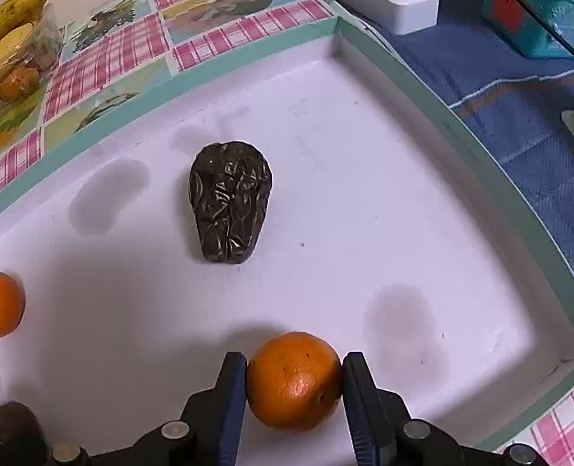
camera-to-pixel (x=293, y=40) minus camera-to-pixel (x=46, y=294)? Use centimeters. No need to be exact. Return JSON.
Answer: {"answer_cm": 3}
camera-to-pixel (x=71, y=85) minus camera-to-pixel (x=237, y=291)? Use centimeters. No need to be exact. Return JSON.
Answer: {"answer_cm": 10}
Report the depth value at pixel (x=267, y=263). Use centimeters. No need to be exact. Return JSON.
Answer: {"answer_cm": 16}
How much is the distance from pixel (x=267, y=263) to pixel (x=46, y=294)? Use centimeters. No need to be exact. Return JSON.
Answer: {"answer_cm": 13}
